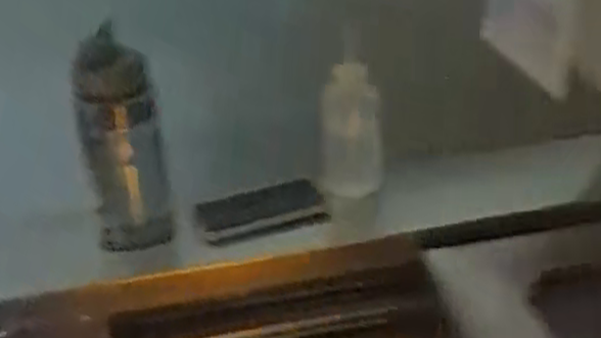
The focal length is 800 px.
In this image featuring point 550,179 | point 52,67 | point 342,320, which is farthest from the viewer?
point 550,179

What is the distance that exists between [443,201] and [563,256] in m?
0.328

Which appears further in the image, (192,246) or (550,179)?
(550,179)

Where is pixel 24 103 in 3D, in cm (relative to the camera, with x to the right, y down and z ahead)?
(-31.3, -7.4, 91.8)

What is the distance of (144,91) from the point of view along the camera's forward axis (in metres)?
0.924

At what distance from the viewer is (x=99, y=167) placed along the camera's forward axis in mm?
922

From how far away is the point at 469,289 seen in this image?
37.59 inches

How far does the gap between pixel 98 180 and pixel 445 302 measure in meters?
0.436

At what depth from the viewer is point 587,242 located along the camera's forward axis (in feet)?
3.272

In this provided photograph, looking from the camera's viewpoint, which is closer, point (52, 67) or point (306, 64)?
point (52, 67)

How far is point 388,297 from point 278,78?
0.348 meters

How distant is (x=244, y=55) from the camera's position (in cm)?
119.6

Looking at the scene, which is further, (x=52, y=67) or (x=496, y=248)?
(x=496, y=248)

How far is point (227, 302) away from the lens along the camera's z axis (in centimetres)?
97.8

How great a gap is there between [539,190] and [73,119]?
0.702 meters

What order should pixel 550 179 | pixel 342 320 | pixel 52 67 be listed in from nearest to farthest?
pixel 52 67
pixel 342 320
pixel 550 179

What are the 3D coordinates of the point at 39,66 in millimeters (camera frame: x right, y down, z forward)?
(-288, -113, 896)

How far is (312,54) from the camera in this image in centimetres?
101.4

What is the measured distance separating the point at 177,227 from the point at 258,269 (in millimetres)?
110

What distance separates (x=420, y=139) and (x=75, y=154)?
1.671 ft

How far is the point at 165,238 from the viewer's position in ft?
3.136

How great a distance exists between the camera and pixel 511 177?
1227mm

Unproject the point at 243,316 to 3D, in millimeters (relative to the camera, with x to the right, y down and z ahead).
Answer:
(-69, 180, 983)
